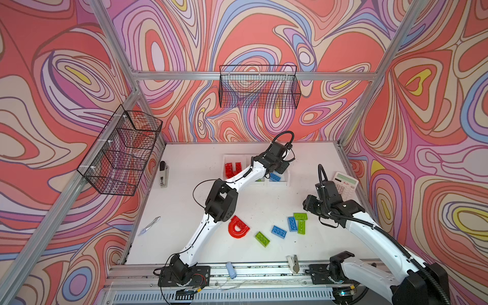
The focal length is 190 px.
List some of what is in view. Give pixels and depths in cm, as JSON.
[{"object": "beige clip on rail", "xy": [294, 266], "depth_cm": 75.3}, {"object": "red arch lego piece", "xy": [237, 229], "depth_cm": 86.5}, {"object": "white black remote device", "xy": [164, 169], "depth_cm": 104.1}]
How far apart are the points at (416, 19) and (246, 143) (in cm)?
97.9
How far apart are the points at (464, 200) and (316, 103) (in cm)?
73.1
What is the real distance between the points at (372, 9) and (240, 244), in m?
1.13
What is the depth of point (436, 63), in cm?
65.9
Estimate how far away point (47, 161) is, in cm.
53.2
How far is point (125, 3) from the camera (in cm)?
72.4
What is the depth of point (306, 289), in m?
0.72
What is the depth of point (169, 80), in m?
0.96
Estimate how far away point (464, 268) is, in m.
0.57
